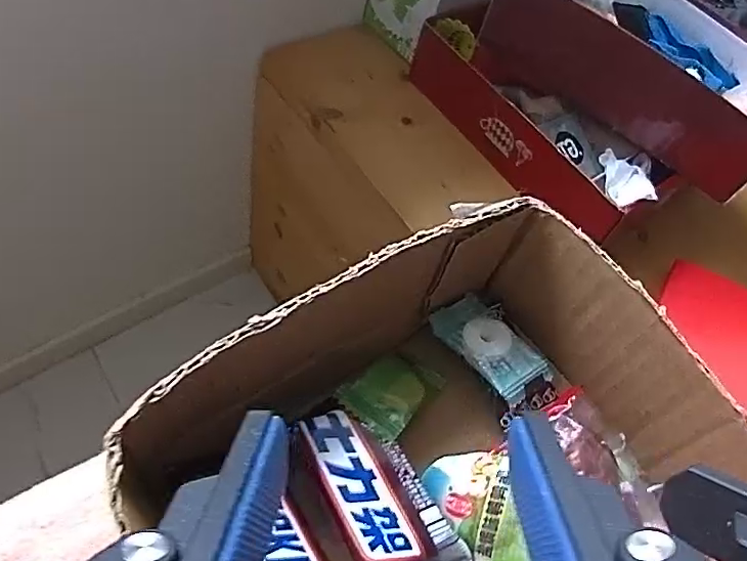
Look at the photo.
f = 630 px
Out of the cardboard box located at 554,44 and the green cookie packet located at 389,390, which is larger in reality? The cardboard box
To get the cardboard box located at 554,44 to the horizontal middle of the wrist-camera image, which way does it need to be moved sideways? Left
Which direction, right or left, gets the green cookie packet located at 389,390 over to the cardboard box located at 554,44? Right
